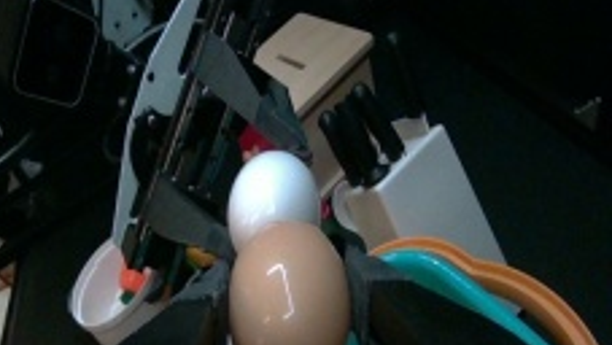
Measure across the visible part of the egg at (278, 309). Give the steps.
True size ≈ 3.4 cm
Opposite edges: (230, 309), (349, 309)
Size in the image = 349 - 230 = 119 px
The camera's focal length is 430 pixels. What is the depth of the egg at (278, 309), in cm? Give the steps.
Distance = focal length × true size / size in the image = 430 × 3.4 / 119 = 12.3 cm
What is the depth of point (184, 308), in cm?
10.9
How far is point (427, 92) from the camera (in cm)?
58.0
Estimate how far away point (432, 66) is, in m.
0.610
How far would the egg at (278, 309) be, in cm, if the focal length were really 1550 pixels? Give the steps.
Distance = focal length × true size / size in the image = 1550 × 3.4 / 119 = 44.3 cm
